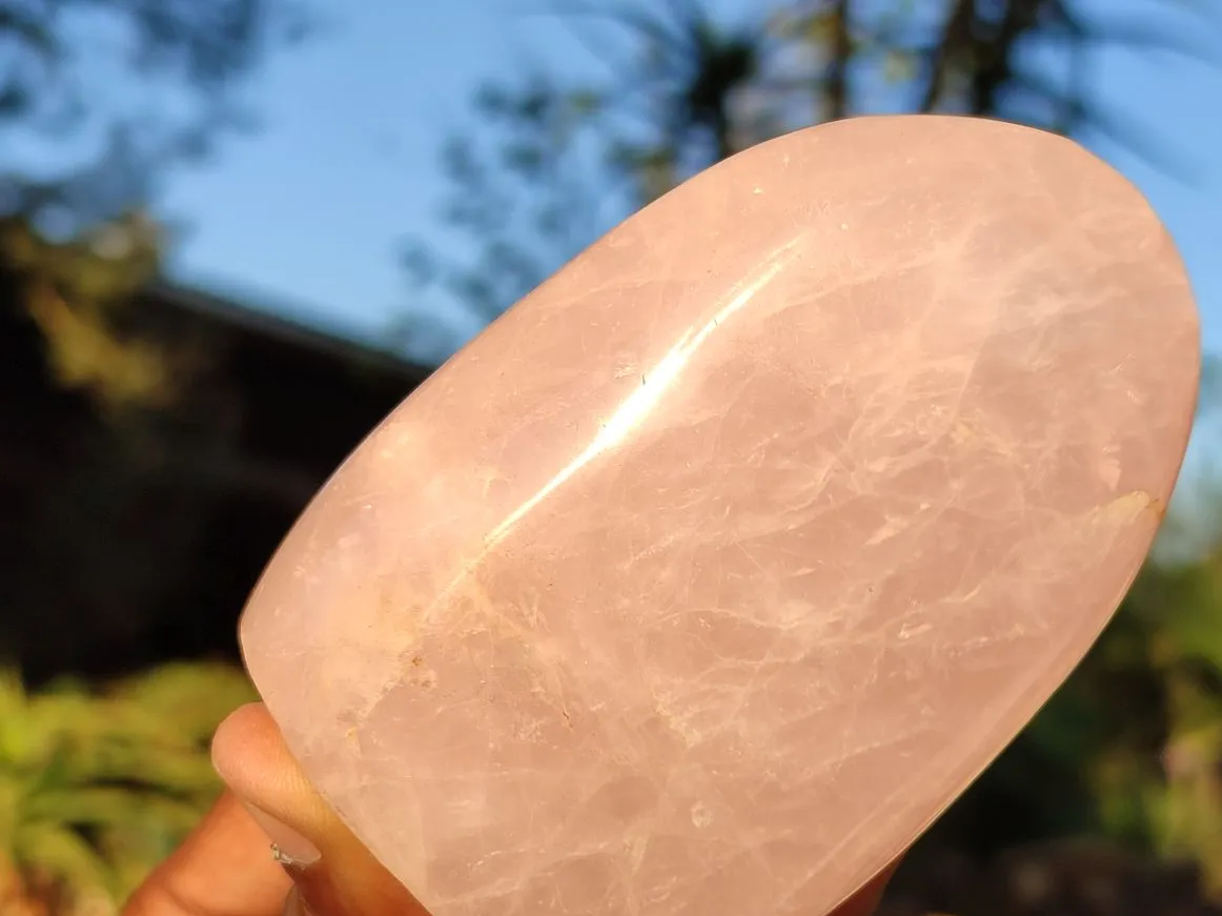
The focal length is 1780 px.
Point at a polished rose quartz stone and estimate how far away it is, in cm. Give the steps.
Pixel: (736, 547)
Edge pixels: (385, 863), (1139, 196)
Span in pixels = √((1139 - 385)² + (863 - 196)²) = 1007 px
Physical span ≈ 11.5 cm
Distance = focal length × physical span / span in pixels = 1780 × 11.5 / 1007 = 20.3 cm
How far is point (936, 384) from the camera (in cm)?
20.4
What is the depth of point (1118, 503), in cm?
21.3
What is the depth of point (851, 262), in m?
0.204
